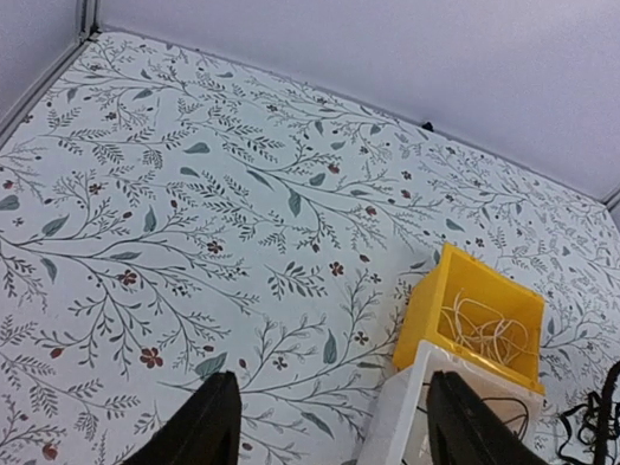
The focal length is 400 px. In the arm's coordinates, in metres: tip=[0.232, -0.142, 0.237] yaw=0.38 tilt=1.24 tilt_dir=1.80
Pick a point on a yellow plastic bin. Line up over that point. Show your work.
Yellow plastic bin: at (459, 270)
Going straight down, the gripper lands at: (207, 454)
Error right in the image ≈ 0.213 m
Error up in the image ≈ 0.183 m
Image right, in the arm's axes = (cos(yaw), sin(yaw)) = (cos(0.38), sin(0.38)) = (0.929, 0.371)
Image up, in the arm's axes = (-sin(yaw), cos(yaw)) = (-0.371, 0.929)
Move = error right × image right + error up × image up = 0.213 × (0.929, 0.371) + 0.183 × (-0.371, 0.929) = (0.130, 0.249) m
Target = tip + move = (0.232, -0.142) + (0.130, 0.249) = (0.362, 0.107) m
Distance to move = √(0.130² + 0.249²) = 0.281 m
Already lined up (within 0.02 m)? 0.281 ≥ 0.02, so no
